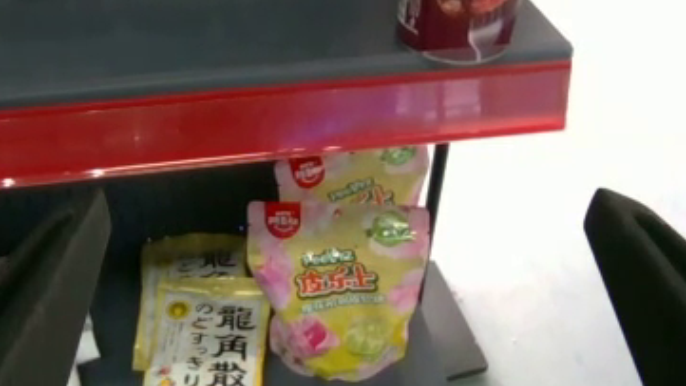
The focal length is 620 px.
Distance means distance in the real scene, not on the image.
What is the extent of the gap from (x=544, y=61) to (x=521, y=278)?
1.169 meters

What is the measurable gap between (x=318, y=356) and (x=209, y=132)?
396 millimetres

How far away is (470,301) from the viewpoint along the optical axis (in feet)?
4.686

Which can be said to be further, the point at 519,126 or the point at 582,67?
the point at 582,67

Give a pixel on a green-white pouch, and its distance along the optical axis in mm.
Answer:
[337, 288], 635 mm

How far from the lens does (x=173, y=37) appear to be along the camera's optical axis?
0.377 meters

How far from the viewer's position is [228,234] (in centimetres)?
81.9

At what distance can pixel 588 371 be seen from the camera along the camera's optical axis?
1315 millimetres

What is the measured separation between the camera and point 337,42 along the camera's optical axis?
0.373m

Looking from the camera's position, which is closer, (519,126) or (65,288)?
(65,288)

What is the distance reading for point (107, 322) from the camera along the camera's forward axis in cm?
72.6

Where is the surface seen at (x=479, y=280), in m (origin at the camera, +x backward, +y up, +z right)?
(-1.468, -0.204, 0.314)

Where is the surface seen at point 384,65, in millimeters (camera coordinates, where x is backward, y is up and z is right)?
(-359, 71, 23)

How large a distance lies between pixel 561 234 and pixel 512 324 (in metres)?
0.313

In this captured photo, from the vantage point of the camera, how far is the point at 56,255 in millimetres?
99

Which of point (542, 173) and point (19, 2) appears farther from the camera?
point (542, 173)

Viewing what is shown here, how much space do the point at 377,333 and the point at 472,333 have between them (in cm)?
73.2

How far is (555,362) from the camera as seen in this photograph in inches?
52.20
